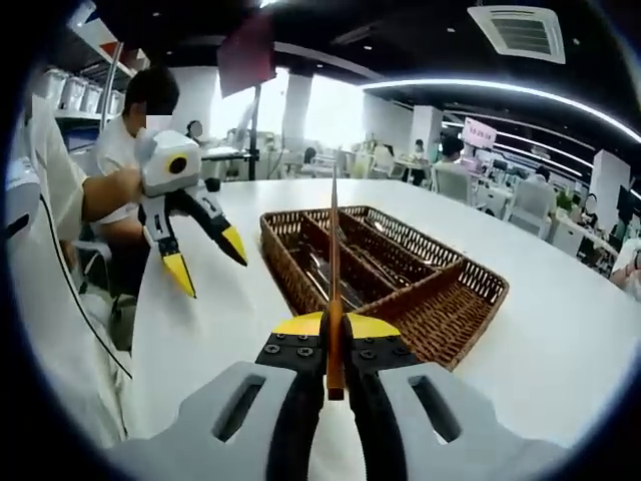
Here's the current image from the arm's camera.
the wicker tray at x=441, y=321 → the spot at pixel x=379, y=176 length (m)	3.43
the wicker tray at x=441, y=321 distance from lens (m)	0.22
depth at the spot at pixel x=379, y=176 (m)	3.46
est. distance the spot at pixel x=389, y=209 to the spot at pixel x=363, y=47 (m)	3.90
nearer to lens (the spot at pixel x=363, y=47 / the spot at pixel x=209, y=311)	spot at pixel x=209, y=311
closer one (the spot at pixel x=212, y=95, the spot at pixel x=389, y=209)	spot at pixel x=389, y=209
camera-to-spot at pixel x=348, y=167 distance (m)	3.87
